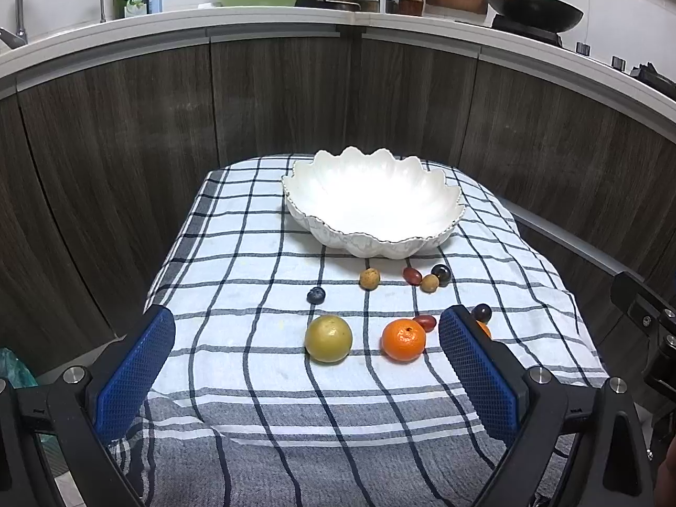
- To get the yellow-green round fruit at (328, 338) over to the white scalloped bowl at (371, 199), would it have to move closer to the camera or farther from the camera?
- farther
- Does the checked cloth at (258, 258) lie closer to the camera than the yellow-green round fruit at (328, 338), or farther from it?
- farther
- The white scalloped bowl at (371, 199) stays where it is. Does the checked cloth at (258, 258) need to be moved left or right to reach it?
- right
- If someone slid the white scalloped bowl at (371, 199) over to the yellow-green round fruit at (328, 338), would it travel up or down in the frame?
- down
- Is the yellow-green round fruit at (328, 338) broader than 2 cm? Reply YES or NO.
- YES
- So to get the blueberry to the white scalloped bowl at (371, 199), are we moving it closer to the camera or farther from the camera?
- farther
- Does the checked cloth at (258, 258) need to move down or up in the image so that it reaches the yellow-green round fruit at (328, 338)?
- down
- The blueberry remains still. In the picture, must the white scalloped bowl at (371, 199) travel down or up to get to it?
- down
